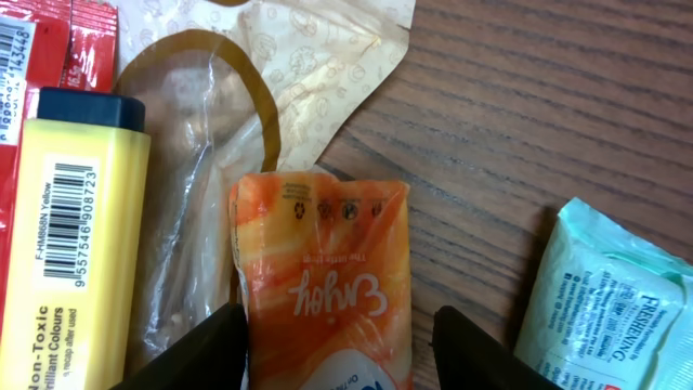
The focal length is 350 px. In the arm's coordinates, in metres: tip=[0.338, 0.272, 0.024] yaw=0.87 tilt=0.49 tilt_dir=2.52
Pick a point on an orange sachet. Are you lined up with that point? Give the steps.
Orange sachet: pixel (321, 229)
Going straight down, the gripper lands at: (342, 322)
Gap right in the image ≈ -0.005 m
Gap up in the image ≈ 0.026 m
Image right, in the arm's axes = (cos(yaw), sin(yaw)) = (cos(0.87), sin(0.87)) = (0.645, 0.764)
Image up, in the arm's axes = (-sin(yaw), cos(yaw)) = (-0.764, 0.645)
Move = gap right · image right + gap up · image up = -0.005 · (0.645, 0.764) + 0.026 · (-0.764, 0.645) = (-0.023, 0.013) m
Goal = tip + move = (0.338, 0.272) + (-0.023, 0.013) = (0.315, 0.285) m
Distance to move = √((-0.023)² + 0.013²) = 0.026 m
Lined up (within 0.02 m)? 0.026 ≥ 0.02, so no
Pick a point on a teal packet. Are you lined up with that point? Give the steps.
Teal packet: pixel (604, 340)
Going straight down, the gripper lands at: (342, 322)
Gap right in the image ≈ 0.073 m
Gap up in the image ≈ -0.005 m
Image right, in the arm's axes = (cos(yaw), sin(yaw)) = (cos(0.87), sin(0.87)) = (0.645, 0.764)
Image up, in the arm's axes = (-sin(yaw), cos(yaw)) = (-0.764, 0.645)
Move = gap right · image right + gap up · image up = 0.073 · (0.645, 0.764) + (-0.005) · (-0.764, 0.645) = (0.051, 0.053) m
Goal = tip + move = (0.338, 0.272) + (0.051, 0.053) = (0.389, 0.325) m
Distance to move = √(0.051² + 0.053²) = 0.074 m
Lined up (within 0.02 m)? 0.074 ≥ 0.02, so no
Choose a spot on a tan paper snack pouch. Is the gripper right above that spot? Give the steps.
Tan paper snack pouch: pixel (251, 74)
Going straight down, the gripper lands at: (342, 322)
Gap right in the image ≈ -0.025 m
Gap up in the image ≈ 0.069 m
Image right, in the arm's axes = (cos(yaw), sin(yaw)) = (cos(0.87), sin(0.87)) = (0.645, 0.764)
Image up, in the arm's axes = (-sin(yaw), cos(yaw)) = (-0.764, 0.645)
Move = gap right · image right + gap up · image up = -0.025 · (0.645, 0.764) + 0.069 · (-0.764, 0.645) = (-0.069, 0.025) m
Goal = tip + move = (0.338, 0.272) + (-0.069, 0.025) = (0.269, 0.297) m
Distance to move = √((-0.069)² + 0.025²) = 0.073 m
Lined up (within 0.02 m)? 0.073 ≥ 0.02, so no
